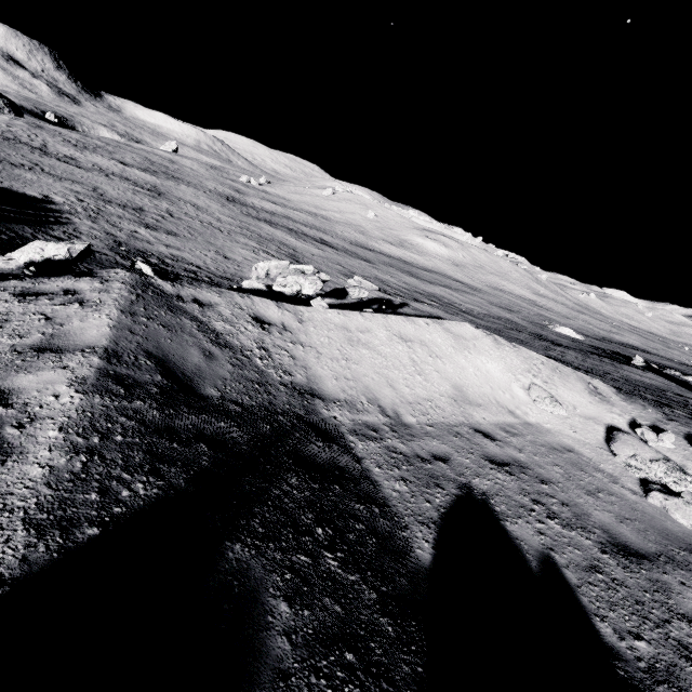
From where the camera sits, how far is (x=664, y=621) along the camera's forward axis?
173 inches

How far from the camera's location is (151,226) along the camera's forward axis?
32812mm

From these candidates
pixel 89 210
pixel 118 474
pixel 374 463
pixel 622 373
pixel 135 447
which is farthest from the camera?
pixel 622 373

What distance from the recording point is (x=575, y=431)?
360 inches

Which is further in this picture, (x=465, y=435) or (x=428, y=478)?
(x=465, y=435)

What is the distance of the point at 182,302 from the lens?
7.25 m

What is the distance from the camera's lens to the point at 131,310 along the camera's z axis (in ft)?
19.7

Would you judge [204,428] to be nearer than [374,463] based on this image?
Yes

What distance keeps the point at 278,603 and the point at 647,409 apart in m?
12.0

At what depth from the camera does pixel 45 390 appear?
3902mm

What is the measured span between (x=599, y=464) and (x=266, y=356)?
26.3 ft

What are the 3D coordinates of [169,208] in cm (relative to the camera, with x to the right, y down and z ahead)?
(-2199, -1715, 4303)

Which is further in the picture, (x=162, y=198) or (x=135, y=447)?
(x=162, y=198)

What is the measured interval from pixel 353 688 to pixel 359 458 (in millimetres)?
3223

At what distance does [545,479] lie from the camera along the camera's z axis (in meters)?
6.78

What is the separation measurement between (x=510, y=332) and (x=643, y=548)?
4052 centimetres

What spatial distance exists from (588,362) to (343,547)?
41.3m

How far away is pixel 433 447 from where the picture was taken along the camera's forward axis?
6711mm

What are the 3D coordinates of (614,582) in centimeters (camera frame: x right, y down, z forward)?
(371, 326, 478)

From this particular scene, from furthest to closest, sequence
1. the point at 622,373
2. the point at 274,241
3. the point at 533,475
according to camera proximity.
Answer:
the point at 274,241 > the point at 622,373 > the point at 533,475

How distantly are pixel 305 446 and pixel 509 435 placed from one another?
538 centimetres

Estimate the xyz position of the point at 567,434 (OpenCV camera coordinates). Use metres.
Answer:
(5.79, 2.31, 9.06)

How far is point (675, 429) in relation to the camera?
9.49m
